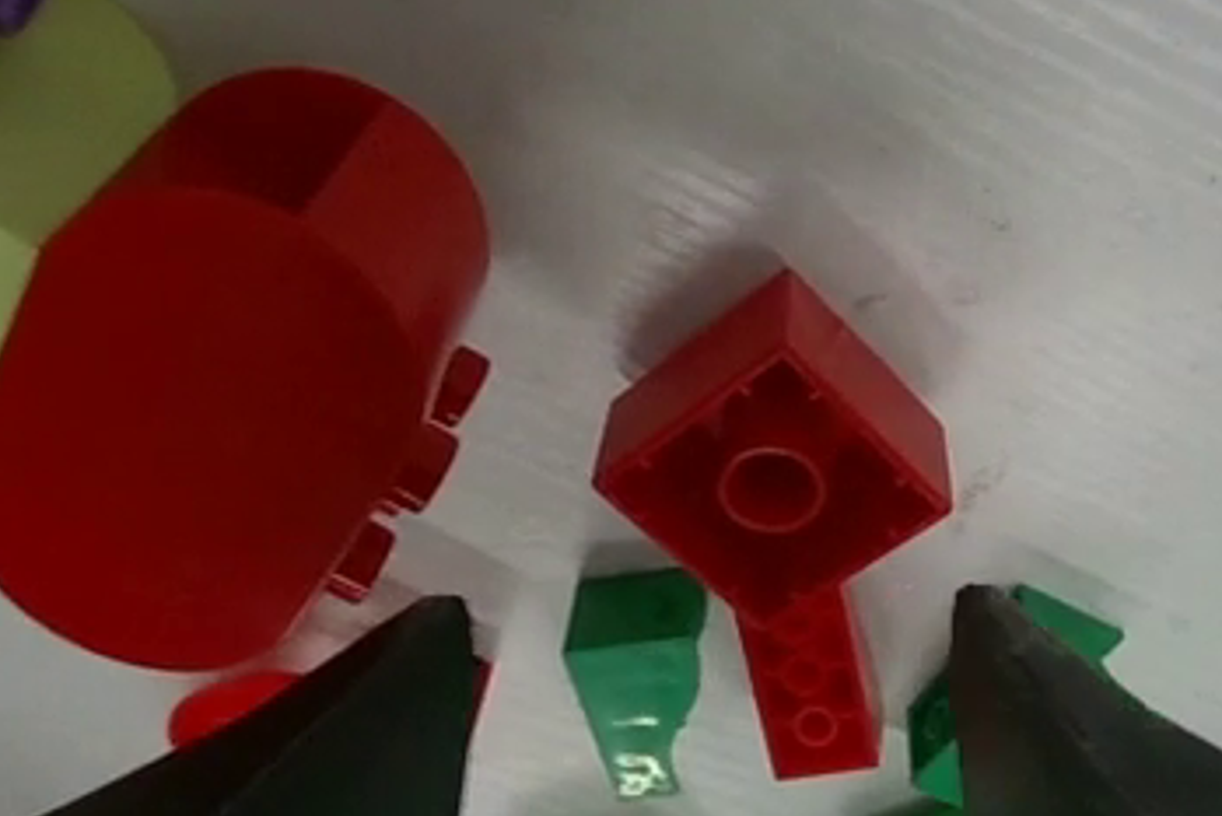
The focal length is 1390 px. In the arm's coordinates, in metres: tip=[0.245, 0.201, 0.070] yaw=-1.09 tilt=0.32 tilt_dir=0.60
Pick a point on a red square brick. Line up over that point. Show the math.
Red square brick: pixel (772, 471)
Going straight down, the gripper lands at: (726, 483)
Gap right in the image: about 0.005 m
Gap up in the image: about -0.001 m
Image right, in the arm's axes = (cos(yaw), sin(yaw)) = (cos(-1.09), sin(-1.09)) = (0.462, -0.887)
Image up, in the arm's axes = (-sin(yaw), cos(yaw)) = (0.887, 0.462)
Move = gap right * image right + gap up * image up = 0.005 * (0.462, -0.887) + (-0.001) * (0.887, 0.462) = (0.001, -0.005) m
Target = tip + move = (0.245, 0.201) + (0.001, -0.005) = (0.246, 0.196) m
Distance to move = sqrt(0.001^2 + (-0.005)^2) = 0.005 m
Lined up before the move (within 0.02 m)? 0.005 < 0.02, so yes
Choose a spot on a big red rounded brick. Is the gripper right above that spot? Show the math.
Big red rounded brick: pixel (232, 415)
Going straight down, the gripper lands at: (726, 483)
Gap right in the image: about -0.046 m
Gap up in the image: about 0.026 m
Image right, in the arm's axes = (cos(yaw), sin(yaw)) = (cos(-1.09), sin(-1.09)) = (0.462, -0.887)
Image up, in the arm's axes = (-sin(yaw), cos(yaw)) = (0.887, 0.462)
Move = gap right * image right + gap up * image up = -0.046 * (0.462, -0.887) + 0.026 * (0.887, 0.462) = (0.002, 0.053) m
Target = tip + move = (0.245, 0.201) + (0.002, 0.053) = (0.247, 0.254) m
Distance to move = sqrt(0.002^2 + 0.053^2) = 0.053 m
Lined up (within 0.02 m)? 0.053 >= 0.02, so no
